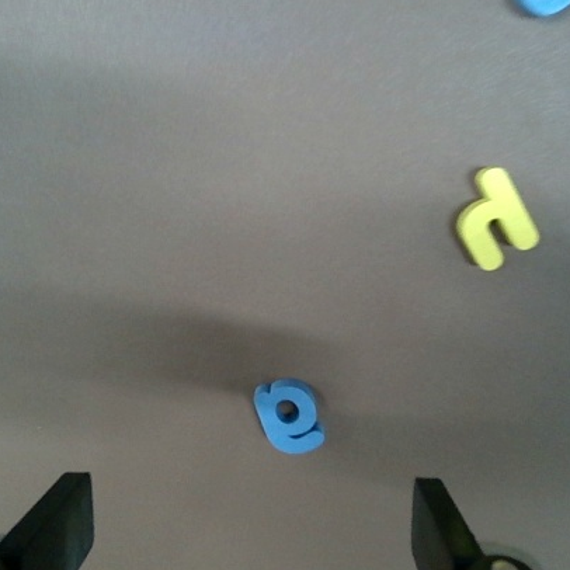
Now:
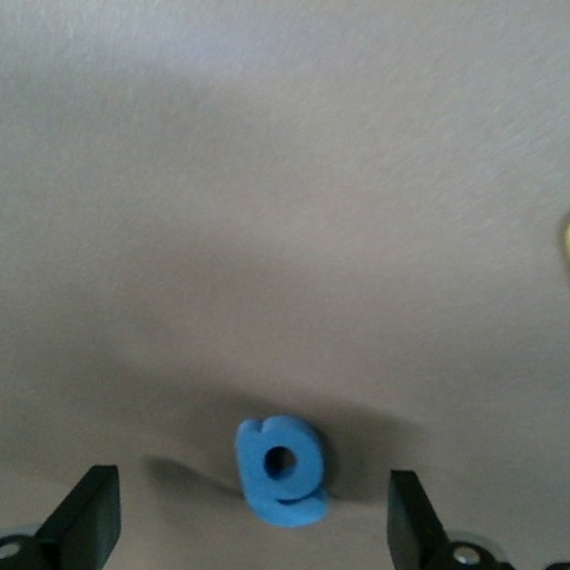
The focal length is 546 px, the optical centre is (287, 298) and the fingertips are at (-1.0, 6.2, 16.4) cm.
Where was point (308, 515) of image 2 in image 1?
[312, 443]
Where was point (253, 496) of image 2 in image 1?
[271, 434]
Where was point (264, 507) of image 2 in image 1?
[279, 441]
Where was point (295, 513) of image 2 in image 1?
[302, 443]
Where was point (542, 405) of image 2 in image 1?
[458, 345]
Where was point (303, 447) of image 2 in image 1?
[301, 398]
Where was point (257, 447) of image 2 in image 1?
[269, 402]
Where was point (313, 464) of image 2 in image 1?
[310, 408]
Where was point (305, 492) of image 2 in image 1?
[307, 428]
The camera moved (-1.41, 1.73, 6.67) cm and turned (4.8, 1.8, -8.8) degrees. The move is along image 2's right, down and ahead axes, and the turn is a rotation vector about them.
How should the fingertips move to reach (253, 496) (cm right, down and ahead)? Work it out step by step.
Same point in image 1: (271, 434)
Lens distortion: small
Without the rotation = (271, 434) rotated by (-4.8, -1.8, 8.8) degrees = (229, 478)
Disparity in x = 229 - 253 = -24 px
Pixels from centre = 229 - 287 = -58 px
Depth = (focal length * move right - pixels from centre * move ahead) / disparity = (546 * (-1.41) - (-58) * 6.67) / (-24) = (-769.86 - (-386.86)) / (-24) = -383 / (-24) = 16.0 cm
Right of the camera = (x - centre x) * depth / focal length = (253 - 287) * 16.0 / 546 = -1.0 cm
Down from the camera = (y - centre y) * depth / focal length = (496 - 298) * 16.0 / 546 = 5.8 cm
From the fingertips = (right, down, depth) - fingertips = (-1.0, 5.8, 16.0) - (-1.0, 6.2, 16.4) = (0.0, -0.4, -0.4) cm
Between the fingers? yes
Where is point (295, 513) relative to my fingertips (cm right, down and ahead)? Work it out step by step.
Same point in image 1: (302, 443)
Lens distortion: small
Without the rotation = (302, 443) rotated by (-4.8, -1.8, 8.8) degrees = (259, 492)
Disparity in x = 259 - 295 = -36 px
Pixels from centre = 259 - 287 = -28 px
Depth = (focal length * move right - pixels from centre * move ahead) / disparity = (546 * (-1.41) - (-28) * 6.67) / (-36) = (-769.86 - (-186.76)) / (-36) = -583.1 / (-36) = 16.2 cm
Right of the camera = (x - centre x) * depth / focal length = (295 - 287) * 16.2 / 546 = 0.2 cm
Down from the camera = (y - centre y) * depth / focal length = (513 - 298) * 16.2 / 546 = 6.4 cm
From the fingertips = (right, down, depth) - fingertips = (0.2, 6.4, 16.2) - (-1.0, 6.2, 16.4) = (1.2, 0.2, -0.2) cm
Between the fingers? yes
